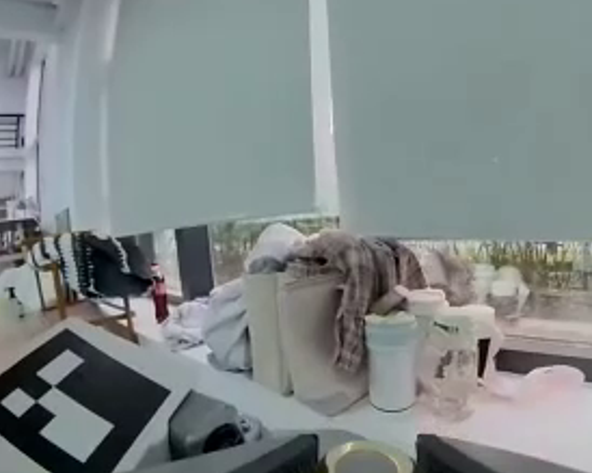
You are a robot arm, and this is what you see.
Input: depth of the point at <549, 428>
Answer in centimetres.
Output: Maybe 36.8 centimetres.
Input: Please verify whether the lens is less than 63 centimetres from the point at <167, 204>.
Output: no
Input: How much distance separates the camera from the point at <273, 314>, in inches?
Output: Looks like 25.2 inches.
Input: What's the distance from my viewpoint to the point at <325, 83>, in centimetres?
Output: Roughly 81.1 centimetres.
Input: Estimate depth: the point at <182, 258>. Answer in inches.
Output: Somewhere near 57.5 inches.
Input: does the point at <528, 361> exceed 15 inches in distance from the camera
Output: yes
